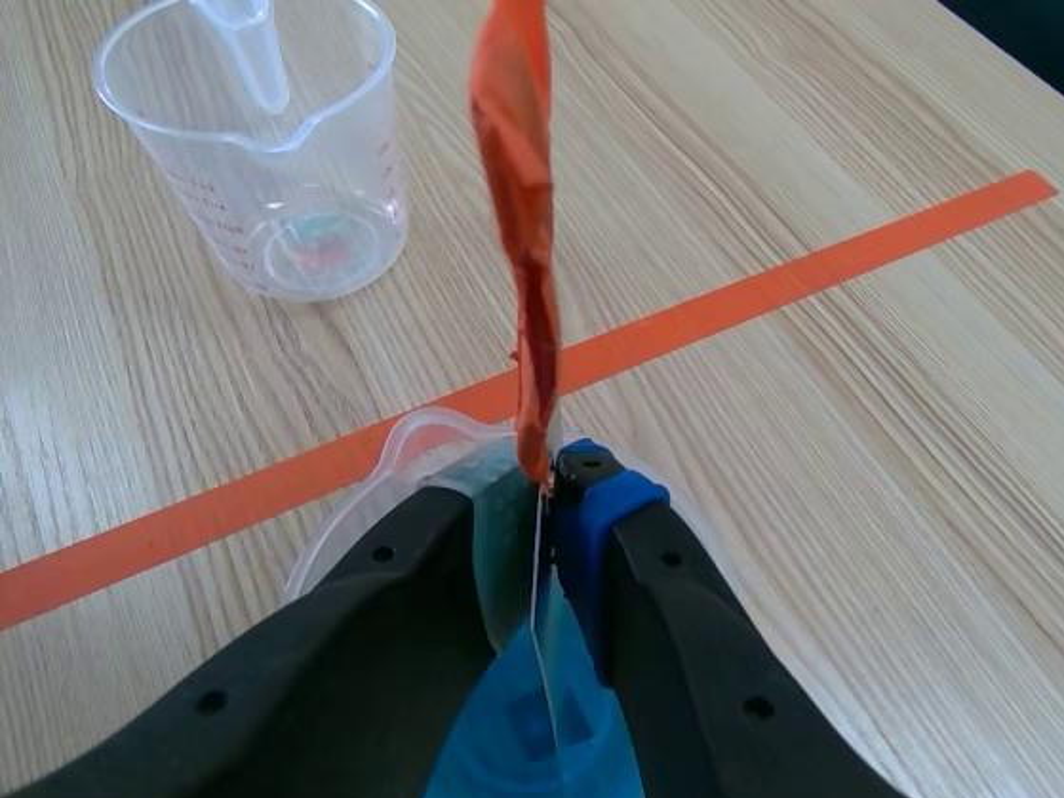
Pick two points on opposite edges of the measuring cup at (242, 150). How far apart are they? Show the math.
True size ≈ 7.7 cm
Endpoints: (147, 150), (396, 150)
Apparent size = 396 - 147 = 249 px
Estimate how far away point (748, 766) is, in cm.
6.0
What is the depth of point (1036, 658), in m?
0.24
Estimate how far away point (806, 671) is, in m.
0.24
